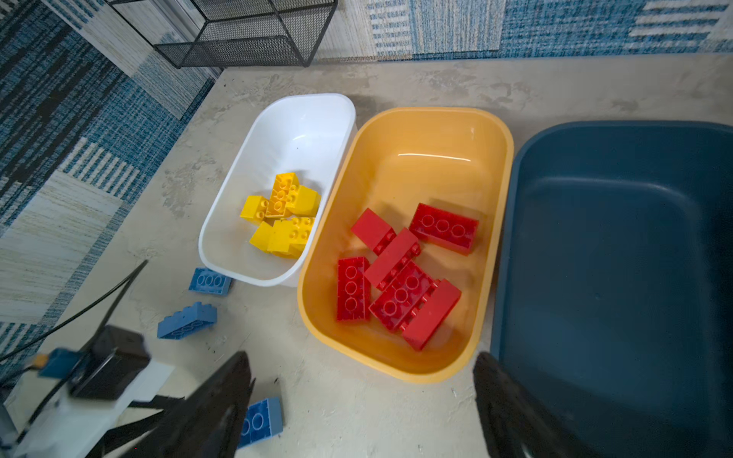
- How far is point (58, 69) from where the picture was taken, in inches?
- 17.4 inches.
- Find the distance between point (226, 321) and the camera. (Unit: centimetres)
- 34.1 centimetres.
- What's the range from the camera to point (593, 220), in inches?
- 9.7 inches.
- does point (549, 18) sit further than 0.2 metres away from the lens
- Yep.
